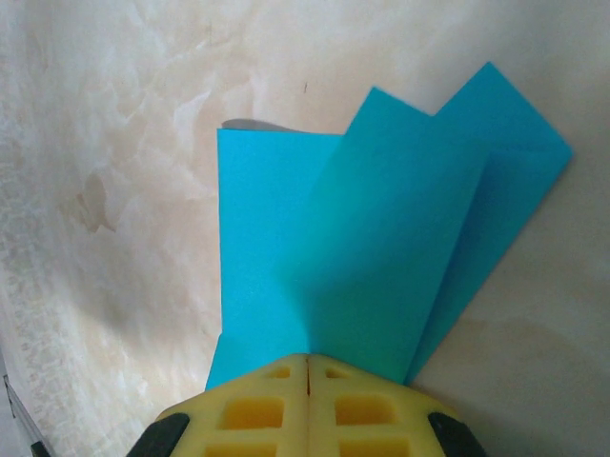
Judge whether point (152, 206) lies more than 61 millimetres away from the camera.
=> Yep
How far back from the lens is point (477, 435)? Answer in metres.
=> Point (477, 435) sits about 0.067 metres away.
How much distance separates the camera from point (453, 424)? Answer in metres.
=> Looks like 0.061 metres.
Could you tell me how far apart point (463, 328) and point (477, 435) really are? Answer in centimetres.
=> Roughly 2.0 centimetres.
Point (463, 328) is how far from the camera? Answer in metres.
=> It's about 0.065 metres away.
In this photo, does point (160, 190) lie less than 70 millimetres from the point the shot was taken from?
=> Nope
